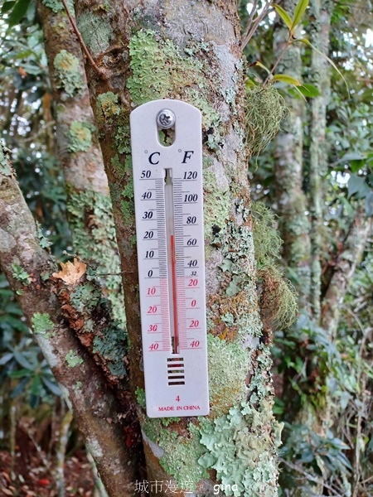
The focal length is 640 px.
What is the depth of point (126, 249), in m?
0.44
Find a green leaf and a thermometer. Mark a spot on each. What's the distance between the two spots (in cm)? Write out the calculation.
Green leaf: at (325, 57), depth ~ 47.0 cm
Thermometer: at (170, 258), depth ~ 42.8 cm
Offset in the image plane ~ 18.5 cm
Depth offset = 47.0 - 42.8 = 4.2 cm
Straight-line distance = sqrt(offset in the image plane**2 + depth offset**2) = sqrt(18.5**2 + 4.2**2) = 19.0 cm
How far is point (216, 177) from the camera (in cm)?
42.4
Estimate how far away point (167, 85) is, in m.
0.41
